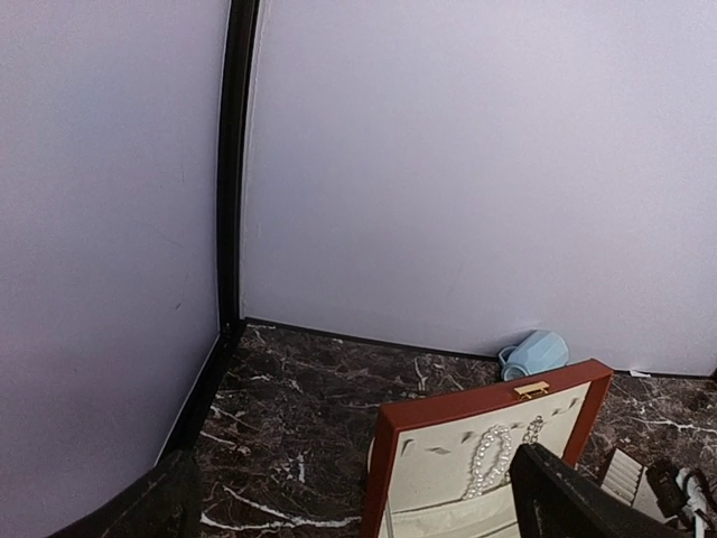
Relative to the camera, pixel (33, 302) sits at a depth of 7.6 inches.
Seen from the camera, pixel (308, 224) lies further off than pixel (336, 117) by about 3.0 inches.
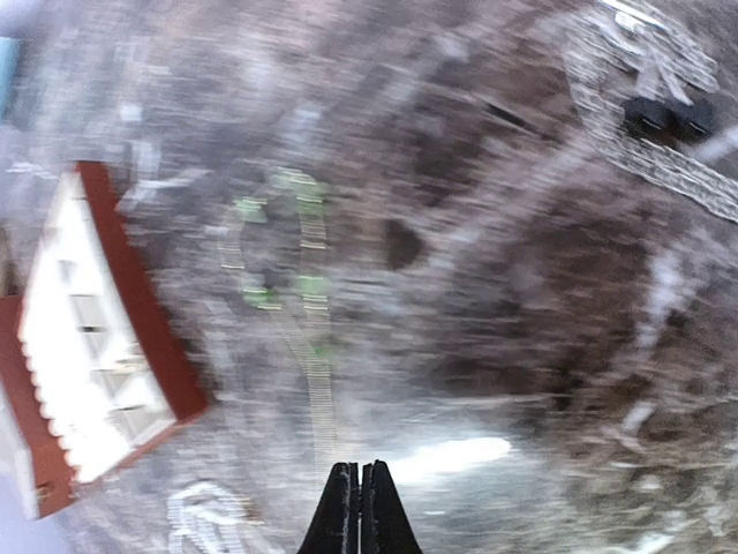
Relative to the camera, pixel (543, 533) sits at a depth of 4.1 inches.
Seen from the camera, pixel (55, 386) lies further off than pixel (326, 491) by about 6.1 inches.
